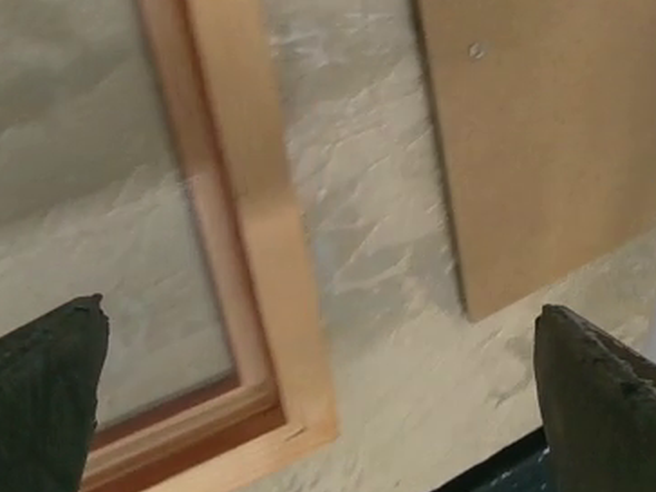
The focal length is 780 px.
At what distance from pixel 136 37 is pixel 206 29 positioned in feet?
0.07

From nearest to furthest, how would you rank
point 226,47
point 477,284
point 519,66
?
1. point 226,47
2. point 519,66
3. point 477,284

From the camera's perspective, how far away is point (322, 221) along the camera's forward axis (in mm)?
206

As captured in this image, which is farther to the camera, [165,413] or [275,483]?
[275,483]

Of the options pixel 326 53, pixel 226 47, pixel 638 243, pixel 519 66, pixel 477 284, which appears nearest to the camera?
pixel 226 47

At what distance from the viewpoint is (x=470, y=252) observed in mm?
231

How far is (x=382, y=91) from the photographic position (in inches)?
7.69

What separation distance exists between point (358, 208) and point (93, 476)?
96 mm

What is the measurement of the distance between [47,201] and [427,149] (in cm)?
9.7

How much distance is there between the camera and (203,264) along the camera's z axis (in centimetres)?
19.6

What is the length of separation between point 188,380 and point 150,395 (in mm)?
10

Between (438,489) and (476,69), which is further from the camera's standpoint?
(438,489)

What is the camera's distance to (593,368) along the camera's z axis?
0.11m

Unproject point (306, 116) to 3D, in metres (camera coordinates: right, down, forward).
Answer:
(-0.005, -0.032, 0.189)

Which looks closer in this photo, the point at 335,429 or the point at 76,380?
the point at 76,380

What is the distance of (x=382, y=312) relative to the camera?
0.23 metres

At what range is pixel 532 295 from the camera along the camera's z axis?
25.5 centimetres

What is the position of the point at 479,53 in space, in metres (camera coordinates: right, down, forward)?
(0.040, -0.051, 0.200)

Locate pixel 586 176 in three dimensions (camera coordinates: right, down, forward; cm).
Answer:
(8.1, -2.2, 23.8)

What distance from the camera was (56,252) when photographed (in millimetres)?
178

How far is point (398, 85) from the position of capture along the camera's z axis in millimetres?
197

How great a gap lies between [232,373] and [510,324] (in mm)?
97

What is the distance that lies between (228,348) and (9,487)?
0.10m
